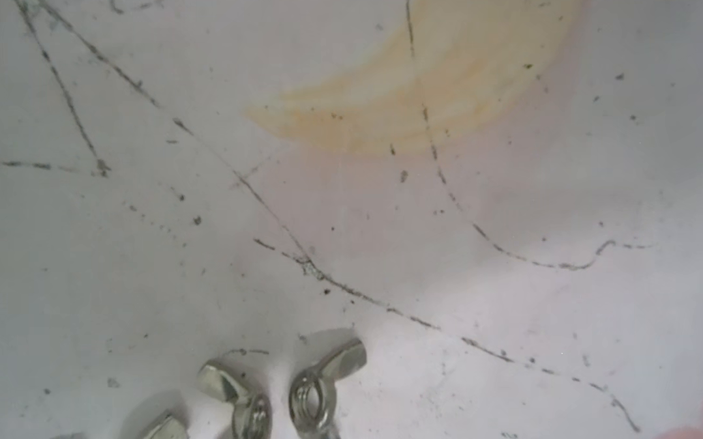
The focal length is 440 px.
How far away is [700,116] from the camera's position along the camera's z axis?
160 millimetres

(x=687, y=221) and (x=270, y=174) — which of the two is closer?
(x=270, y=174)

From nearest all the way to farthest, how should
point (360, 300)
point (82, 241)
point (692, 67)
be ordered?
point (82, 241) → point (360, 300) → point (692, 67)

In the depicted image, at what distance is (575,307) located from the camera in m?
0.151

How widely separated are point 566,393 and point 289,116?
12.7cm

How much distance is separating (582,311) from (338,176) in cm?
9.5

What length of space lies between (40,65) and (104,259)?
0.048 metres

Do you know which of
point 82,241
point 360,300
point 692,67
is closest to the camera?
point 82,241

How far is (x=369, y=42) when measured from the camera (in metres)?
0.128

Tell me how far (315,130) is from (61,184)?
68mm

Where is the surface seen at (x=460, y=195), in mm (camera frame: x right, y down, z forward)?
(34, -7, 138)

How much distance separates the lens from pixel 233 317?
0.401 feet

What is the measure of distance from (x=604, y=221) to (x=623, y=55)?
0.169 ft

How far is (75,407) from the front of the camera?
11.3cm

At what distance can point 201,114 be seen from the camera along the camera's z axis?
11.8 centimetres

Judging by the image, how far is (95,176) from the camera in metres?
0.112

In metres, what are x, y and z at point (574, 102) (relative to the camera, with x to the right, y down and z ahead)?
(0.072, -0.035, 0.147)

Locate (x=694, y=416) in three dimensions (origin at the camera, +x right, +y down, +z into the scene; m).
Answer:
(0.129, 0.070, 0.167)

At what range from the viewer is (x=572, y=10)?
5.69 inches

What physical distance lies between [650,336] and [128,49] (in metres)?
0.189

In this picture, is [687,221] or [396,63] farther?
[687,221]

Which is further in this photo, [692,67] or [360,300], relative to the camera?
[692,67]

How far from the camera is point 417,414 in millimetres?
138
